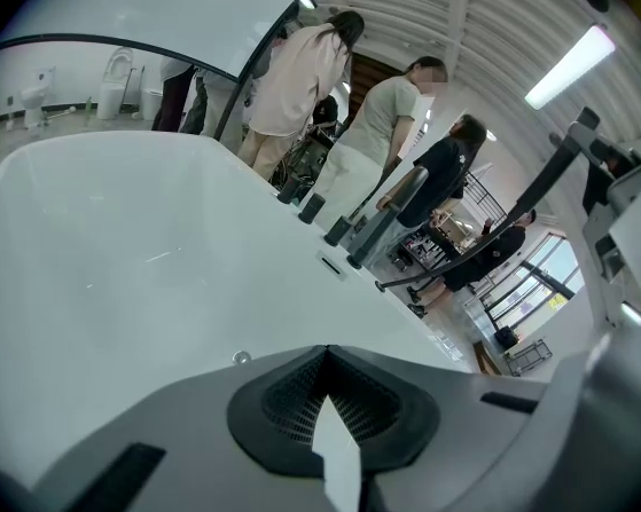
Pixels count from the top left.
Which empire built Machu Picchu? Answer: The Inca Empire
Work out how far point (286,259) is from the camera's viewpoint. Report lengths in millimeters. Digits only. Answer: 511
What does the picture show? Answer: A tilted wide-angle view from a gripper over a white tub with dark fittings on its rim, with several people standing in a bright room behind it.
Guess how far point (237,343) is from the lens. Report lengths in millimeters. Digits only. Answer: 542
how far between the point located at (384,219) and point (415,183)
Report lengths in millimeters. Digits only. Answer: 187
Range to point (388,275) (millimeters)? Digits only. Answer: 2156
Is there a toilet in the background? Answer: Yes, a white toilet is visible at the upper left.
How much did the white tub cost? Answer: The photo can't tell us what the tub cost.
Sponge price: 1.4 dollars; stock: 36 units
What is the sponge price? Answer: 1.4 dollars
